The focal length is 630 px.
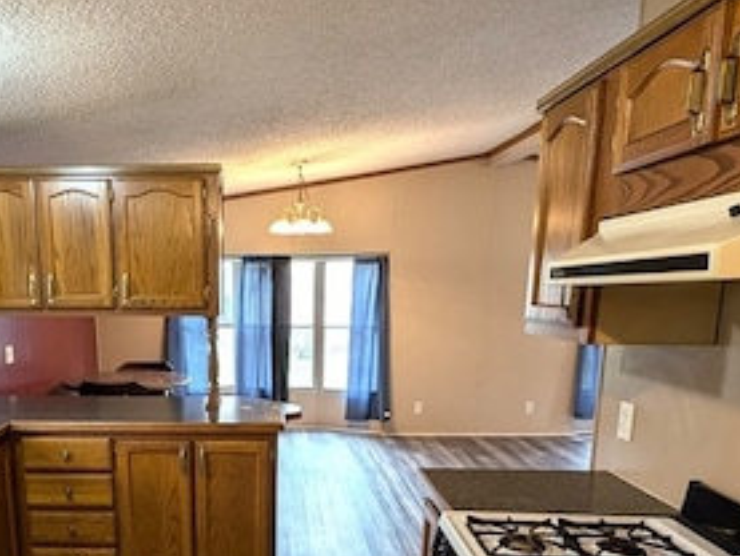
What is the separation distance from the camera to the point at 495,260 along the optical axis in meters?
6.95

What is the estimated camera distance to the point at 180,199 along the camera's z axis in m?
3.00

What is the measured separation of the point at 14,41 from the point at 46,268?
1162mm

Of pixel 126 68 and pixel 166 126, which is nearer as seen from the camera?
pixel 126 68

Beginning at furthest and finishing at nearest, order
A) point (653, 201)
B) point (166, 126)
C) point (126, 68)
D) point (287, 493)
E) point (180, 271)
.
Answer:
point (287, 493)
point (166, 126)
point (180, 271)
point (126, 68)
point (653, 201)

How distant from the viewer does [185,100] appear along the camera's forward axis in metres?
3.08

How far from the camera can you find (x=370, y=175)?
22.6 feet

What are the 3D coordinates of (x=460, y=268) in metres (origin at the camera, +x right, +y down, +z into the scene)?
(0.83, 0.00, 6.93)

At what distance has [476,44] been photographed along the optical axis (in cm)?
316

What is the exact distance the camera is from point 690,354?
6.45 feet

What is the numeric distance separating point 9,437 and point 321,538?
2.07 meters

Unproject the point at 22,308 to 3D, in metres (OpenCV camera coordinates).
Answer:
(-1.73, 0.14, 2.90)

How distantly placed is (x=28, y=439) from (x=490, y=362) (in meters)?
5.19

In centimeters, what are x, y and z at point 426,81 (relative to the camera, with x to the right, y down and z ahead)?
(22, -93, 364)

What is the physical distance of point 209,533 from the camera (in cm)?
273

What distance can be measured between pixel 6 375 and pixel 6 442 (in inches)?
62.0

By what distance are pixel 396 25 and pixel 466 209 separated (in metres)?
4.35

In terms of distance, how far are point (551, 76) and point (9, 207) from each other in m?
2.94

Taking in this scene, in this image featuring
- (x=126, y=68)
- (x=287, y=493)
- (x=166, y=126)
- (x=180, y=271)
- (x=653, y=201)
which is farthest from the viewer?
(x=287, y=493)

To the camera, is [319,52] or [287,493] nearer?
[319,52]

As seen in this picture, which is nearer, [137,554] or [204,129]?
[137,554]

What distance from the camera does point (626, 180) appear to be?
1.76 metres

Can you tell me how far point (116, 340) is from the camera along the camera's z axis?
6700 millimetres
